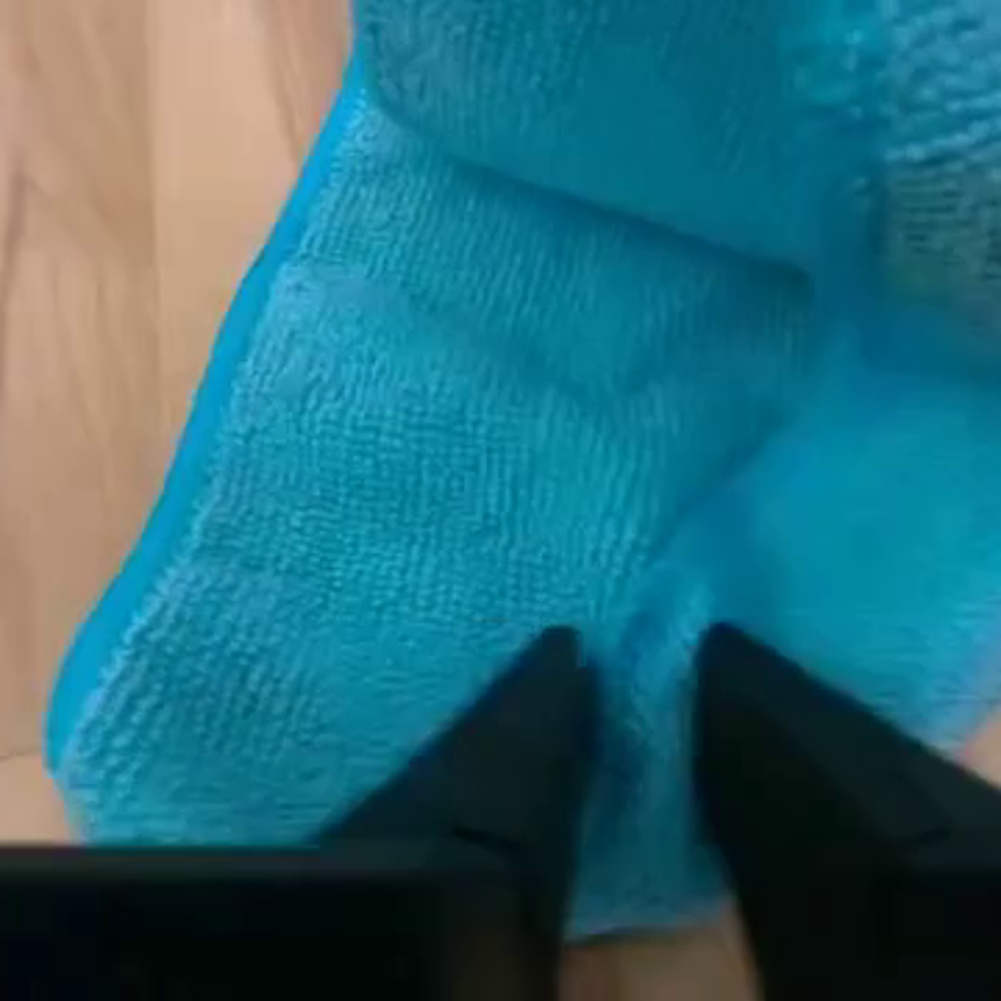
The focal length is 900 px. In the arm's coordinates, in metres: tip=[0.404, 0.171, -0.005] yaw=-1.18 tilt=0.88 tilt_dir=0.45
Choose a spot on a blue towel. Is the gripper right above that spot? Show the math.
Blue towel: pixel (632, 601)
Spot straight below the gripper: (633, 659)
Offset right in the image ≈ 0.000 m
Offset up in the image ≈ 0.008 m
Image right, in the arm's axes = (cos(yaw), sin(yaw)) = (cos(-1.18), sin(-1.18)) = (0.381, -0.925)
Image up, in the arm's axes = (-sin(yaw), cos(yaw)) = (0.925, 0.381)
Move = offset right × image right + offset up × image up = 0.000 × (0.381, -0.925) + 0.008 × (0.925, 0.381) = (0.007, 0.003) m
Target = tip + move = (0.404, 0.171) + (0.007, 0.003) = (0.411, 0.174) m
Distance to move = √(0.007² + 0.003²) = 0.008 m
Lined up (within 0.02 m)? 0.008 < 0.02, so yes
